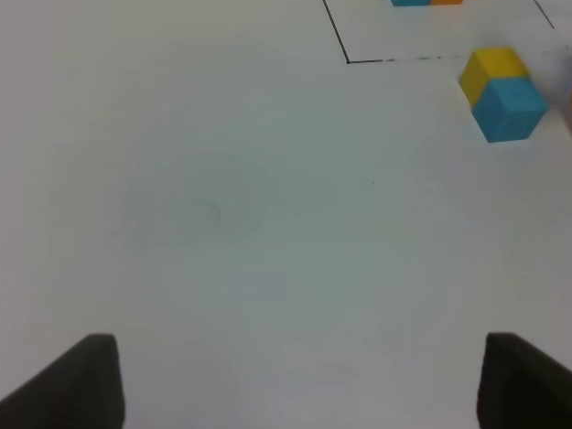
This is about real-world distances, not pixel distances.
- distance from the spot at 297,145 to the spot at 37,198: 201 mm
- range to the spot at 438,45: 558 mm
- the spot at 261,288 or the spot at 235,80 in front: the spot at 261,288
- range to the spot at 297,145: 459 mm
- more distant of the spot at 283,75 / the spot at 334,289: the spot at 283,75
- the spot at 37,198 distance from lens: 402 mm
